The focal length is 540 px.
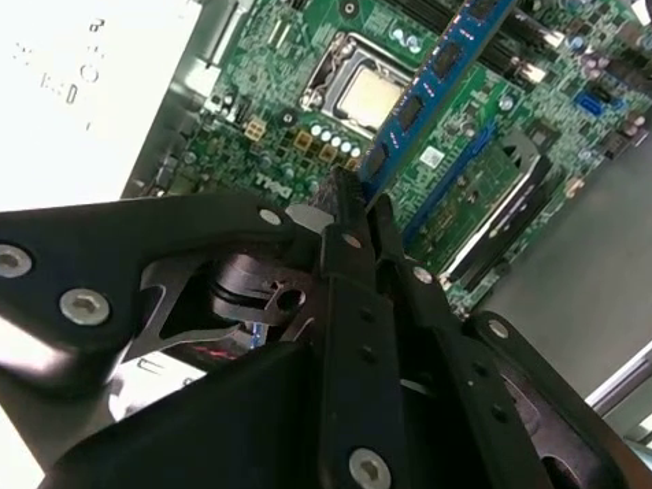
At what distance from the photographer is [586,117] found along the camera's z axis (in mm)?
345

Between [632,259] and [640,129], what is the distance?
89mm

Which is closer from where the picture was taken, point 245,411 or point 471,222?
point 245,411

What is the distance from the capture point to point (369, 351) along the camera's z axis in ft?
0.277

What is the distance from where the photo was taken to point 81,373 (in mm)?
68

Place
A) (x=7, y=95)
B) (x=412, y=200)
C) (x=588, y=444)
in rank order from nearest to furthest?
(x=588, y=444) < (x=7, y=95) < (x=412, y=200)

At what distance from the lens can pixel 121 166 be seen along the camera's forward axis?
0.208m

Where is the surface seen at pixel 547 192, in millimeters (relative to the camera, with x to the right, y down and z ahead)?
(147, -35, 364)

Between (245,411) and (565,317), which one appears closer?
(245,411)

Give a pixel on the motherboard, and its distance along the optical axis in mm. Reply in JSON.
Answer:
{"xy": [291, 43], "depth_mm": 321}

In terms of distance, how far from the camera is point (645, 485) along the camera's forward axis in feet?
0.297

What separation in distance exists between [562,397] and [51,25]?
190 millimetres

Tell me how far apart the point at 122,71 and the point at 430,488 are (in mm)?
172

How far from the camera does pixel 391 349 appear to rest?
87 mm

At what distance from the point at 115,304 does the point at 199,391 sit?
0.66 inches

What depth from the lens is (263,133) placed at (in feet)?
1.141

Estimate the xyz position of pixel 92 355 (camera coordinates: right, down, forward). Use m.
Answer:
(-0.029, 0.014, 0.067)

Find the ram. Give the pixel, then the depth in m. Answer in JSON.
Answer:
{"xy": [447, 56], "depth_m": 0.156}

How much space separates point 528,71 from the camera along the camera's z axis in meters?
0.314
